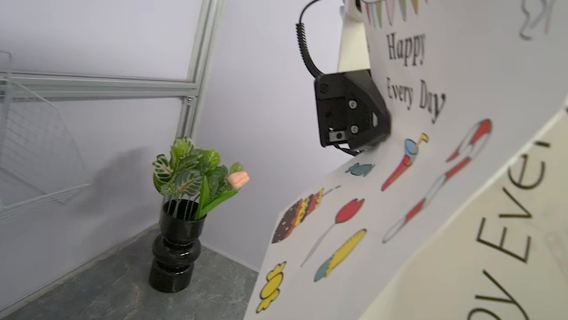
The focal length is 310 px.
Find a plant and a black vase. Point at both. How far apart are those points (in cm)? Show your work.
Plant: at (191, 175), depth ≈ 65.7 cm
Black vase: at (175, 243), depth ≈ 66.4 cm
Difference across the image ≈ 14.3 cm
Depth difference = 66.4 − 65.7 = 0.7 cm
Straight-line distance = √(difference across the image² + depth difference²) = √(14.3² + 0.7²) = 14.3 cm
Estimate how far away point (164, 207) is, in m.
0.656
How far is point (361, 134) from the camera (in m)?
0.250
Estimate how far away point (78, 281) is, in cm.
63.4
